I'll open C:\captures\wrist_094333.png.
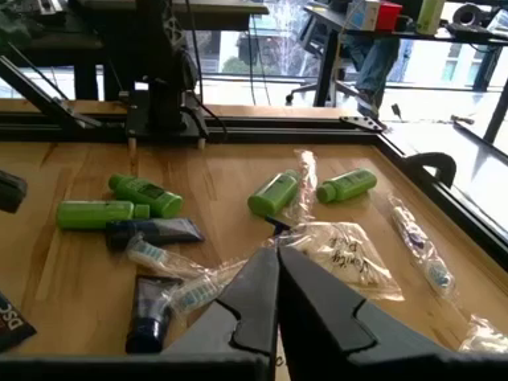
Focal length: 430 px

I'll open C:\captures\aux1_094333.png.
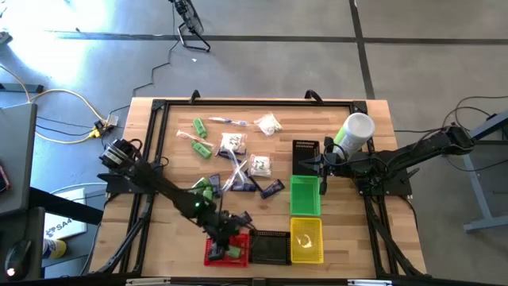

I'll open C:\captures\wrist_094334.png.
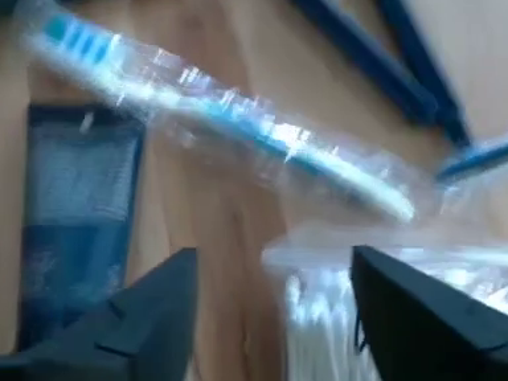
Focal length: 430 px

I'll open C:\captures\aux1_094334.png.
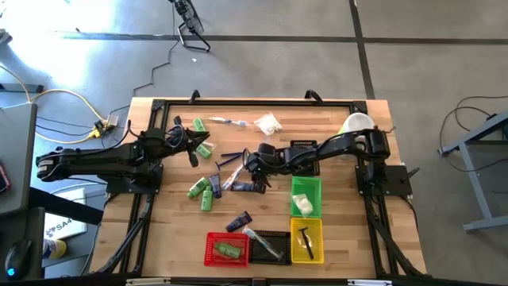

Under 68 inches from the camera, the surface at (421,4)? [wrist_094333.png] no
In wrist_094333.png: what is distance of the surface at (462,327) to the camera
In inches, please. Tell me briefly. 16.1 inches or so.
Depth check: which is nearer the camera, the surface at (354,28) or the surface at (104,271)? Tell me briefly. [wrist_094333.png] The surface at (104,271), by the look of it.
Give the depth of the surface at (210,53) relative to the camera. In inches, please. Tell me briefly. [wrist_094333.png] 136.9 inches.
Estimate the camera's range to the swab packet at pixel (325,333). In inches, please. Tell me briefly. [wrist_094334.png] Maybe 5.3 inches.
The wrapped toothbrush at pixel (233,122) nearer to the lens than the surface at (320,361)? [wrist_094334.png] no
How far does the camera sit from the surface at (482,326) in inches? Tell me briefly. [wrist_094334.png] Depth: 2.6 inches.
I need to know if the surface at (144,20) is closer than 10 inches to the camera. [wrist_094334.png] yes
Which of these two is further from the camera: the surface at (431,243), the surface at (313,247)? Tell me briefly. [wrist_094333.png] The surface at (431,243), I'd say.
